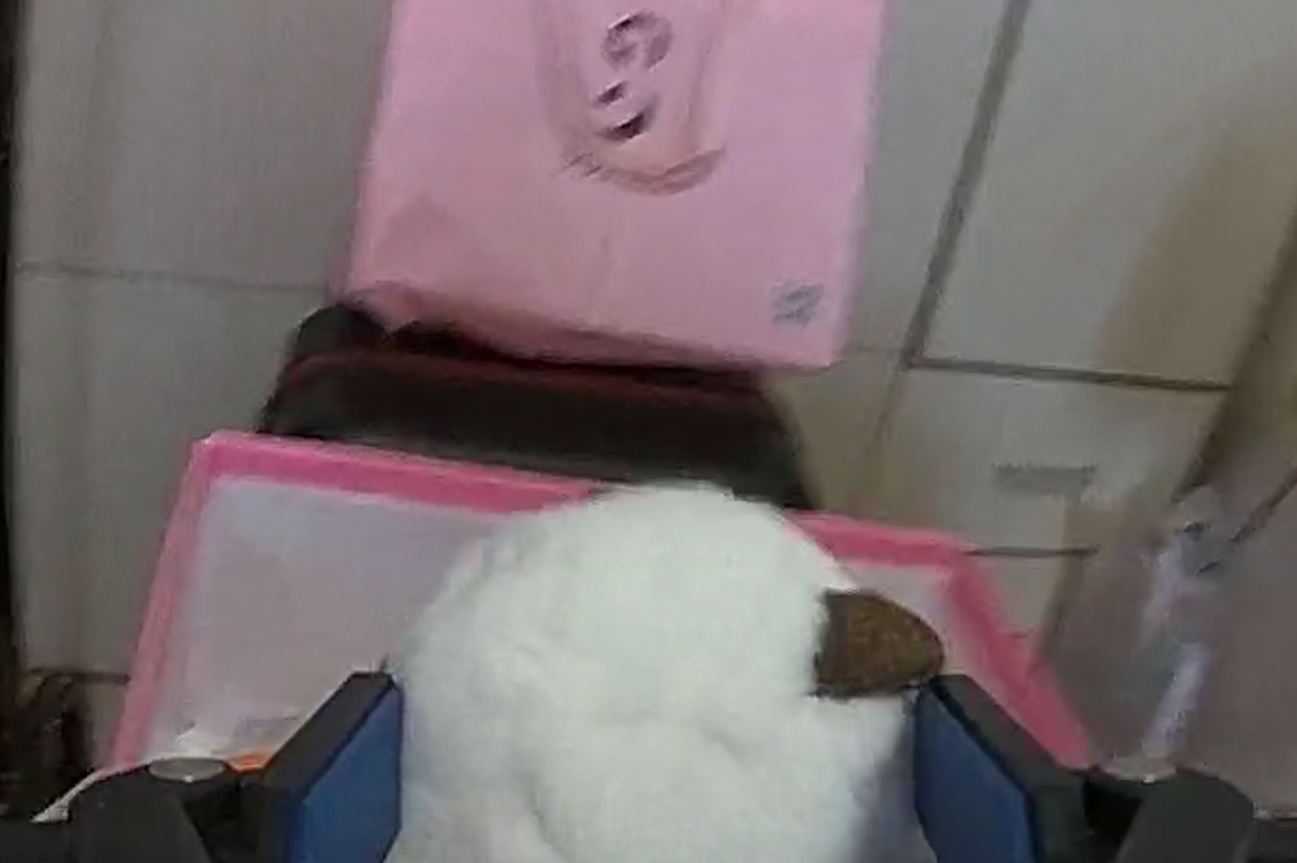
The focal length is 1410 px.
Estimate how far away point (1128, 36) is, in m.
1.039
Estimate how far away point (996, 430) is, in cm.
119.6
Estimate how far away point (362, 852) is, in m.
0.124
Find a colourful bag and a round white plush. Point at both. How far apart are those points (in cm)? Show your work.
Colourful bag: at (617, 151), depth ≈ 86.8 cm
Round white plush: at (628, 756), depth ≈ 13.7 cm
Gap in the image plane ≈ 17.7 cm
Depth gap = 86.8 − 13.7 = 73.1 cm
Straight-line distance = √(gap in the image plane² + depth gap²) = √(17.7² + 73.1²) = 75.2 cm
